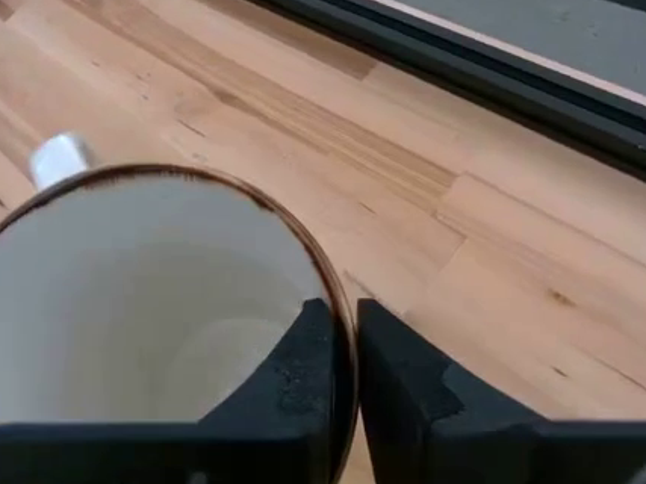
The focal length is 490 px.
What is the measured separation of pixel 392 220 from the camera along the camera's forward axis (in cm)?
24.4

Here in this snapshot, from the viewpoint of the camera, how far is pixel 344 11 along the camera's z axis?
0.29 meters

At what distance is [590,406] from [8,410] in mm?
196

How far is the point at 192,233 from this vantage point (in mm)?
136

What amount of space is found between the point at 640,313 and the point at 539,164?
7.9 centimetres

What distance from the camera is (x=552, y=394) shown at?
7.69 inches

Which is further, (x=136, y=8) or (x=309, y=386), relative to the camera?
(x=136, y=8)

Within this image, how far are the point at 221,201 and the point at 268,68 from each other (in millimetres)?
209

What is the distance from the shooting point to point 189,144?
29.8cm

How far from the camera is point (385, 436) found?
8.1cm

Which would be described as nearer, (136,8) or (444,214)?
(444,214)

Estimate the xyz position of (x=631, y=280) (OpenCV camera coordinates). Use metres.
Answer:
(0.128, 0.016, 0.207)

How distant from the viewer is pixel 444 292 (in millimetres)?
222

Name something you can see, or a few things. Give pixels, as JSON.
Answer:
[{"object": "handle", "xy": [59, 156]}]

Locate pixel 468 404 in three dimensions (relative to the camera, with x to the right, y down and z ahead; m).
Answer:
(0.018, 0.021, 0.063)

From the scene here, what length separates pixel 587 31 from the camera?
1182 millimetres

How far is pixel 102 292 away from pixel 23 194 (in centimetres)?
22.2

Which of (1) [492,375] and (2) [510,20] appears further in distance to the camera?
(2) [510,20]
